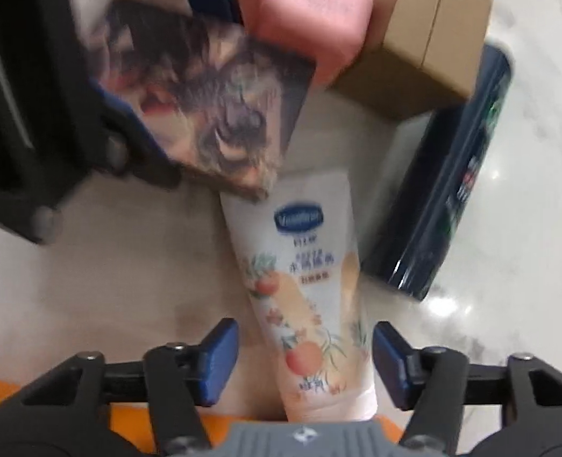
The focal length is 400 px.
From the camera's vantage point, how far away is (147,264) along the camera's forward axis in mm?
165

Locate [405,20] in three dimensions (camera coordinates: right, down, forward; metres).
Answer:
(0.043, -0.075, 0.125)

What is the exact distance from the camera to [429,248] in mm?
159

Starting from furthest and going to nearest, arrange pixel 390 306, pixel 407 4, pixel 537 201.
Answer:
pixel 537 201
pixel 390 306
pixel 407 4

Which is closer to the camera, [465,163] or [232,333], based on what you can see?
[232,333]

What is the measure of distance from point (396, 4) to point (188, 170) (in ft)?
0.311

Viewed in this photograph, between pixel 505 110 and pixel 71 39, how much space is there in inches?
8.98

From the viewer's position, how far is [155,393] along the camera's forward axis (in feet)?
0.247

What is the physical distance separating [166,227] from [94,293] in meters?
0.043

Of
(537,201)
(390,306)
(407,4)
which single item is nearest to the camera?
(407,4)

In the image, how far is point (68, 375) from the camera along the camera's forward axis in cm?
7.9

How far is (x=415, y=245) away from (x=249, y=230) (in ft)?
0.221

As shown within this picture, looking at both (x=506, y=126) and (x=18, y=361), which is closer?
(x=18, y=361)

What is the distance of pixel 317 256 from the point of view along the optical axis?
0.162 metres

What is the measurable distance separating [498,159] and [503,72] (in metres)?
0.056

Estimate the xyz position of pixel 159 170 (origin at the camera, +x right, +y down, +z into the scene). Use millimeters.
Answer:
(-38, -18, 121)

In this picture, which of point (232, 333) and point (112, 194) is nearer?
point (232, 333)

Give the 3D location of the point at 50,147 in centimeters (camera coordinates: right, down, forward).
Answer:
(-5.0, -1.7, 7.6)

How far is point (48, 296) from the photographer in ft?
0.505

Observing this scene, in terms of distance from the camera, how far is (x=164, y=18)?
130 millimetres

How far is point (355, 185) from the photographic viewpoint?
18.5 cm

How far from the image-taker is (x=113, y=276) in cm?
16.1

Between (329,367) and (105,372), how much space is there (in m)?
0.097
